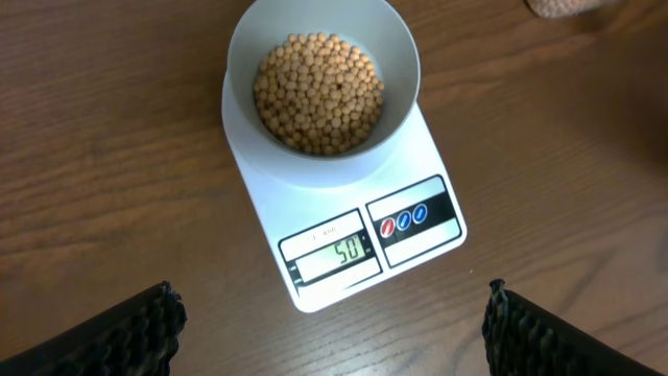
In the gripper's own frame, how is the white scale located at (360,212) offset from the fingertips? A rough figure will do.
Move 2 cm right, 6 cm down and 16 cm forward.
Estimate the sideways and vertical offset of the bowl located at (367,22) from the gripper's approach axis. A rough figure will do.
To line the gripper up with the bowl located at (367,22) in its own frame, it should move 2 cm right and 7 cm up.
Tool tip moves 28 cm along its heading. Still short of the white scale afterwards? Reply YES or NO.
NO
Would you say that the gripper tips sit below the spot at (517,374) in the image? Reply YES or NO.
NO.
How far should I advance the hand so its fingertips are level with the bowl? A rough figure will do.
Something like 19 cm.
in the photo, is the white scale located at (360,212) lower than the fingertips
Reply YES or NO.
NO.
